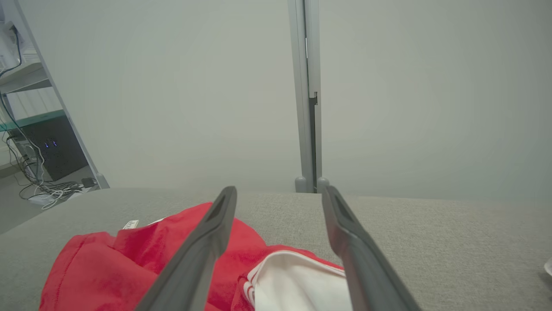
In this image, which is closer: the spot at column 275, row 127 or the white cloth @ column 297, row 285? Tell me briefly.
That would be the white cloth @ column 297, row 285.
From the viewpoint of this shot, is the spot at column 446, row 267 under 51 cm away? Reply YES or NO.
YES
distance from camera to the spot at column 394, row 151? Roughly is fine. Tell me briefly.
Approximately 59 cm.
